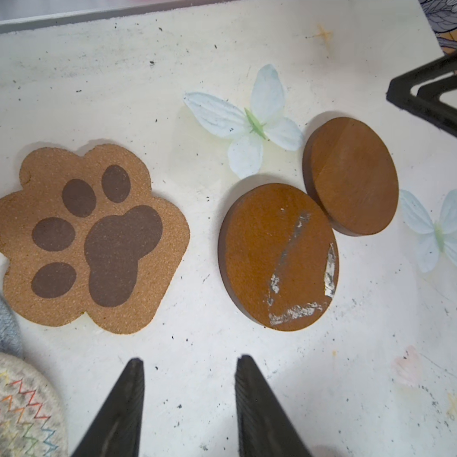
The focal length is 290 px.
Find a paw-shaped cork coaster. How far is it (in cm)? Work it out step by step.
Location: (91, 239)
Edges: (2, 198), (170, 280)
Apparent span = sqrt((170 - 2)^2 + (280 - 198)^2) = 187 px
True span ≈ 11.7 cm
Depth = focal length * true span / apparent span = 290 * 11.7 / 187 = 18.1 cm
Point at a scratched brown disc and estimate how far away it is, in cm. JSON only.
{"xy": [278, 248], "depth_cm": 23.2}
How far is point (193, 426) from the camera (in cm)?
19.5
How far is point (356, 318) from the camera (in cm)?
25.9
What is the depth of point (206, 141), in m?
0.242
